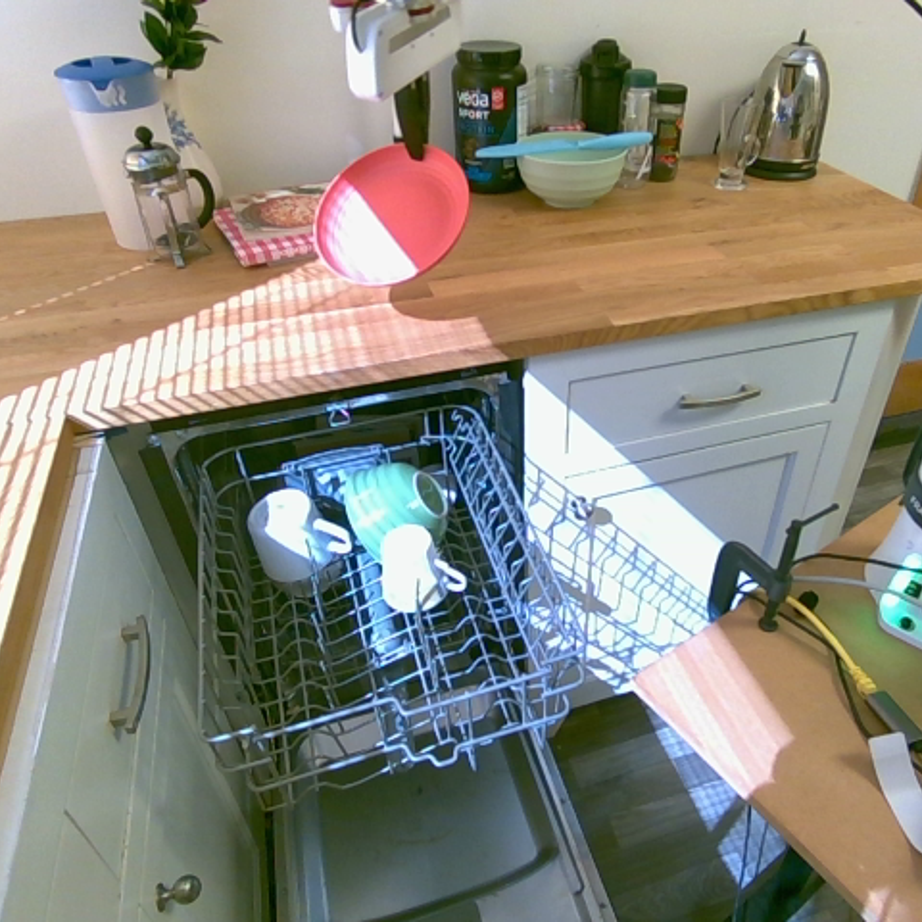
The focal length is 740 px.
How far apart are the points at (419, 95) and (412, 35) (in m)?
0.067
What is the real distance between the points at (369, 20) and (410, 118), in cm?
13.2
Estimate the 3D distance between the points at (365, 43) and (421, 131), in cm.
15.0
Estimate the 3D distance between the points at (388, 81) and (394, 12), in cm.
6.4
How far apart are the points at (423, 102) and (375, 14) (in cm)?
12.7
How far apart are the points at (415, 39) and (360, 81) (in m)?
0.092
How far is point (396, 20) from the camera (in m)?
0.756
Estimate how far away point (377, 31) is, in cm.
73.4
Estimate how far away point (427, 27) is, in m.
0.816
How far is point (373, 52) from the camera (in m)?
0.739
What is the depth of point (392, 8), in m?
0.759
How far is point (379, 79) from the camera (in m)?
0.760
